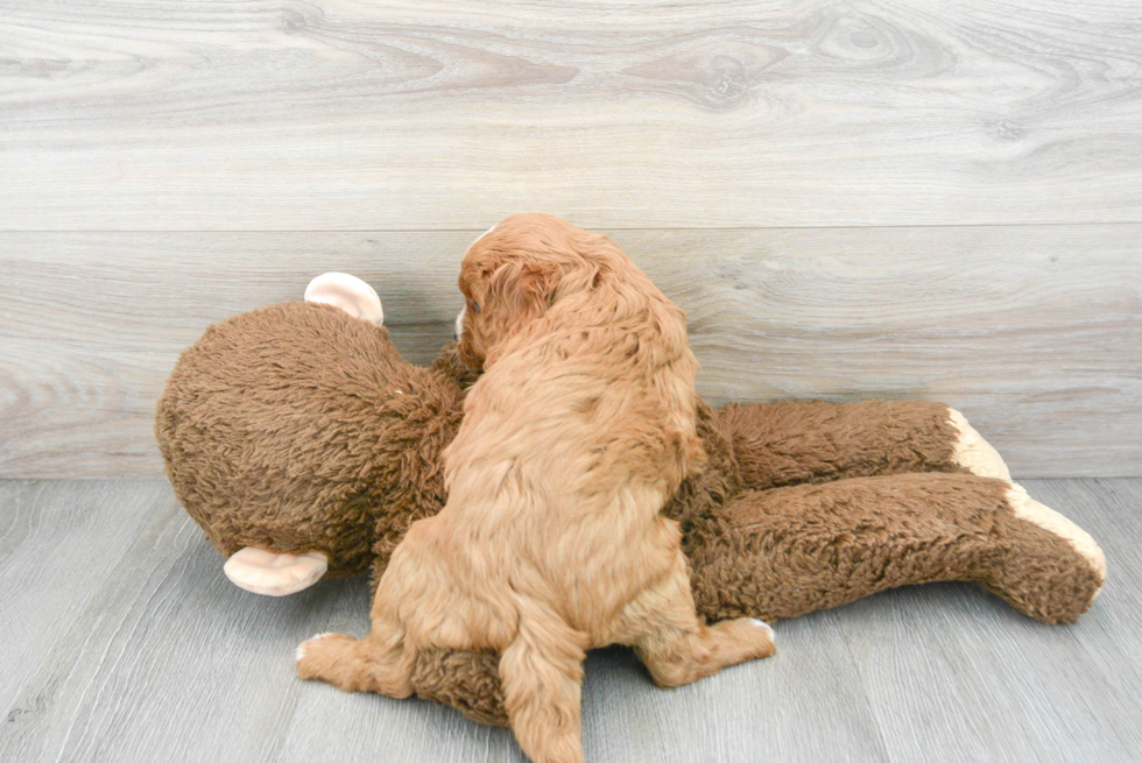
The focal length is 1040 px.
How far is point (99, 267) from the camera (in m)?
0.815
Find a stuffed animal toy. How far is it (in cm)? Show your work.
Position in the image: (749, 518)
Endpoints: (155, 428), (1099, 553)
Size in pixels = sqrt((1099 - 155)^2 + (553 - 428)^2) = 952 px
Physical size: about 65.0 cm
Depth = focal length * physical size / size in pixels = 1040 * 65.0 / 952 = 71.0 cm
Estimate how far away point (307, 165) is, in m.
0.771
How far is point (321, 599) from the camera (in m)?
0.766
